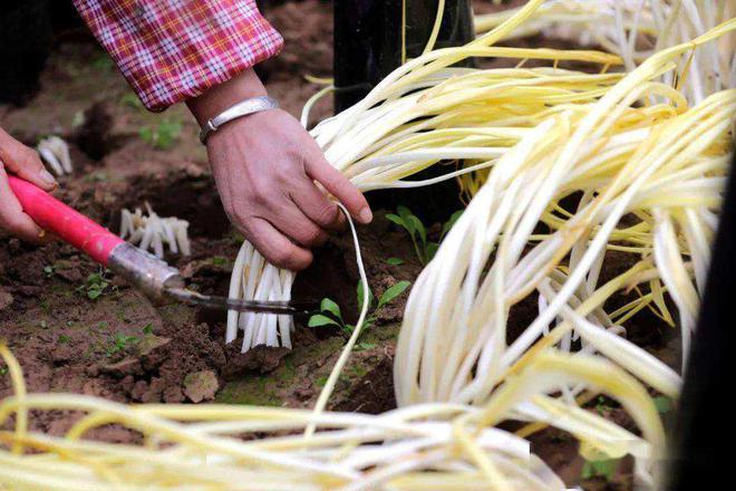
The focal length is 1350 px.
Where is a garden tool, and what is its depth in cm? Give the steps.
Position in the image: (131, 256)
Edges: (10, 186), (309, 314)
Apparent size = √((309 - 10)² + (314 - 186)²) = 325 px
True size ≈ 25.1 cm
Depth = focal length · true size / apparent size = 1350 · 25.1 / 325 = 104.3 cm
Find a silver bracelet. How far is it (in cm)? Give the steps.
Position in the image: (236, 114)
Edges: (200, 132), (274, 99)
Apparent size = √((274 - 200)² + (132 - 99)²) = 81 px
True size ≈ 6.6 cm
Depth = focal length · true size / apparent size = 1350 · 6.6 / 81 = 110.0 cm
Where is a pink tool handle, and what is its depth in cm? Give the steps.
Position in the image: (65, 221)
Edges: (8, 180), (110, 251)
Apparent size = √((110 - 8)² + (251 - 180)²) = 124 px
True size ≈ 9.9 cm
Depth = focal length · true size / apparent size = 1350 · 9.9 / 124 = 107.8 cm
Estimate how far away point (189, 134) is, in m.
1.55
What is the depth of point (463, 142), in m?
1.07
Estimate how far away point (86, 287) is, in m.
1.17
